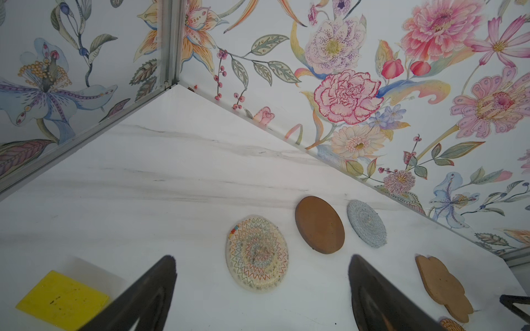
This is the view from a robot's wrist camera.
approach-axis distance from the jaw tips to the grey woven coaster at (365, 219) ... 26 centimeters
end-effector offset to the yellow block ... 18 centimeters to the left; 9 centimeters down; 3 centimeters forward
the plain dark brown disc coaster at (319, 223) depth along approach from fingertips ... 21 centimeters
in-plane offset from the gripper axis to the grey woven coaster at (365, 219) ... 24 centimeters to the right; 22 centimeters down
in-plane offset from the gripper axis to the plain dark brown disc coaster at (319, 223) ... 11 centimeters to the right; 18 centimeters down
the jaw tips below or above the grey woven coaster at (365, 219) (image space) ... below
